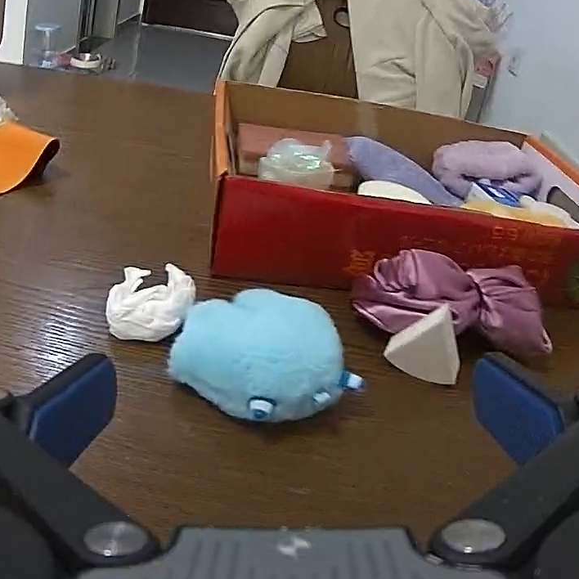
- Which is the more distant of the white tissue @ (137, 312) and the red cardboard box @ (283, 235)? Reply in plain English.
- Comparing the red cardboard box @ (283, 235) and the white tissue @ (137, 312), the more distant object is the red cardboard box.
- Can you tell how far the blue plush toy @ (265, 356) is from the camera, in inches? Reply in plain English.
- The camera sees the blue plush toy @ (265, 356) at a depth of 10.7 inches.
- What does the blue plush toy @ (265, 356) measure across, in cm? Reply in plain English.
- The real width of the blue plush toy @ (265, 356) is roughly 8.2 centimetres.
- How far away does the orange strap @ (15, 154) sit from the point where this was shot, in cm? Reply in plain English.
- The orange strap @ (15, 154) is at a depth of 44.5 centimetres.
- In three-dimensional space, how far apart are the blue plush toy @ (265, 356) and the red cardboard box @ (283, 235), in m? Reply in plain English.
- Between the blue plush toy @ (265, 356) and the red cardboard box @ (283, 235), the distance is 0.119 metres.
